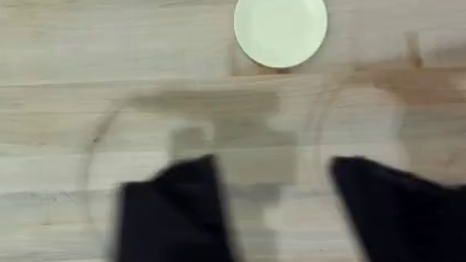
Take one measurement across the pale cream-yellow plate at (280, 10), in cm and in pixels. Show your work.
True size ≈ 11.4 cm
Edge pixels: (234, 21), (327, 21)
Size in pixels = 327 - 234 = 93 px
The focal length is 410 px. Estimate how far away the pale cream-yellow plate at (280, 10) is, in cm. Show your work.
Distance from the camera = focal length * true size / size in pixels = 410 * 11.4 / 93 = 50.3 cm
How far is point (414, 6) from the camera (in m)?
0.505
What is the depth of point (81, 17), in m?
0.520
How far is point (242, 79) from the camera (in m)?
0.515
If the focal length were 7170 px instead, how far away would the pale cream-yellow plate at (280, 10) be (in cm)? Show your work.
Distance from the camera = focal length * true size / size in pixels = 7170 * 11.4 / 93 = 878.9 cm
